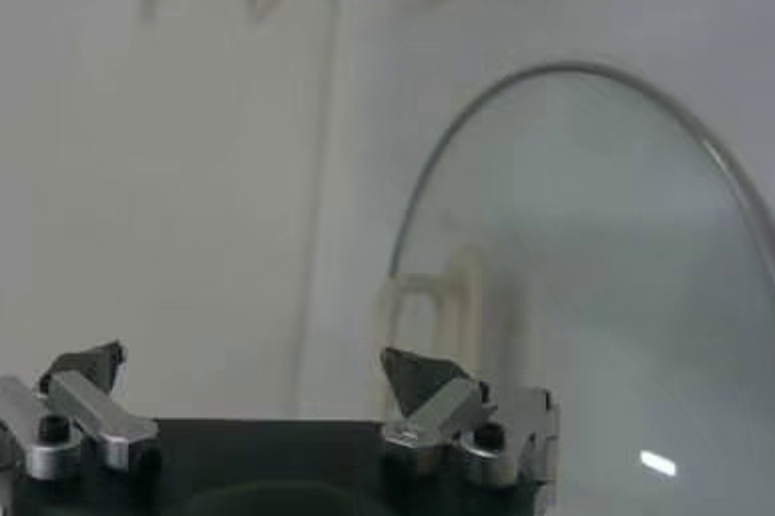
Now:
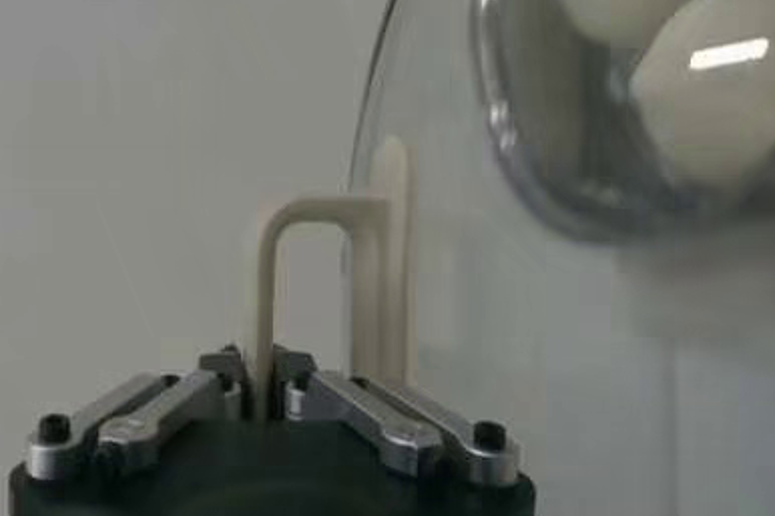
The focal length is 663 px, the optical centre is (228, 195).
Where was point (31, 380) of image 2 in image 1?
out of view
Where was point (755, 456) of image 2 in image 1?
[339, 229]
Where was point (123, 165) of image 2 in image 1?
out of view
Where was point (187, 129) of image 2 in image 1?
out of view
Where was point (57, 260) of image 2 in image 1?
out of view
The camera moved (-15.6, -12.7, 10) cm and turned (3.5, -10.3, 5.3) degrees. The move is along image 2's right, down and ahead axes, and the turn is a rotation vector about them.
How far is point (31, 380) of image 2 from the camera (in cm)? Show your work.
Same point in image 1: out of view, so can't triangulate
Estimated depth ≈ 56.6 cm
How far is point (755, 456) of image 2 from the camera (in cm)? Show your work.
Same point in image 1: (339, 229)
Lens distortion: too large to triangulate
Estimated depth ≈ 44.2 cm
